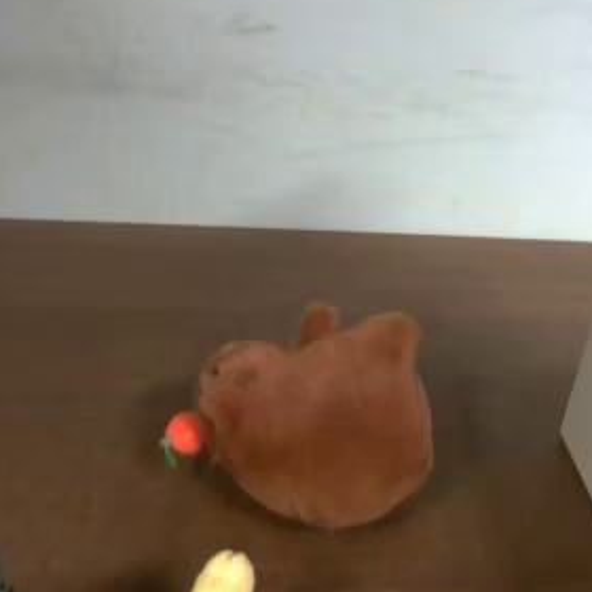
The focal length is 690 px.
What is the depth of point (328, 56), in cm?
55.5
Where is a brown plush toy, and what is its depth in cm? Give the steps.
Pixel: (313, 428)
Opposite edges: (224, 347), (430, 464)
Apparent size = √((430 - 224)² + (464 - 347)²) = 237 px
Real size ≈ 11.0 cm
Distance = focal length · real size / apparent size = 690 · 11.0 / 237 = 32.0 cm
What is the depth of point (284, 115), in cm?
57.6
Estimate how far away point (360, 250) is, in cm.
59.3
